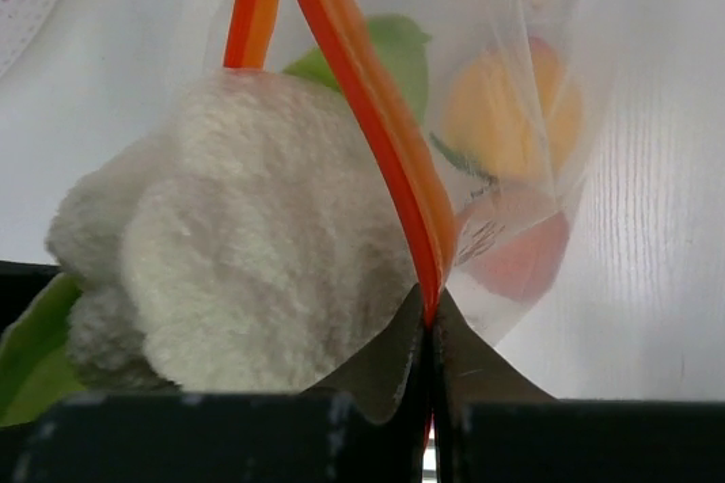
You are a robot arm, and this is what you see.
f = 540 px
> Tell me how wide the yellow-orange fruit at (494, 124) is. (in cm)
9.1
